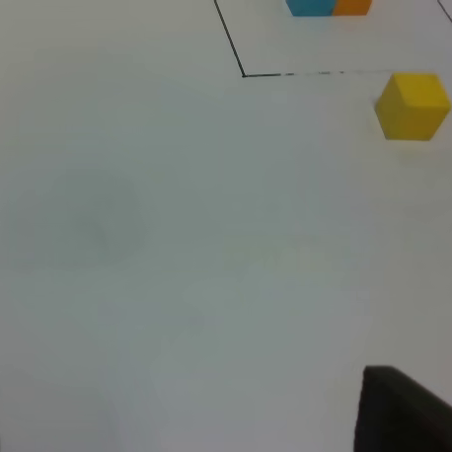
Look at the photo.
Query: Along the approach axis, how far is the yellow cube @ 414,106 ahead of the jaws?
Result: 37.7 centimetres
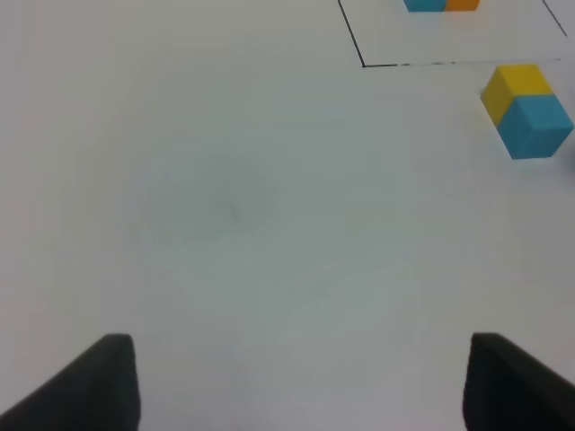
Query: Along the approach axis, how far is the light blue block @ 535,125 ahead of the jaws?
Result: 34.3 centimetres
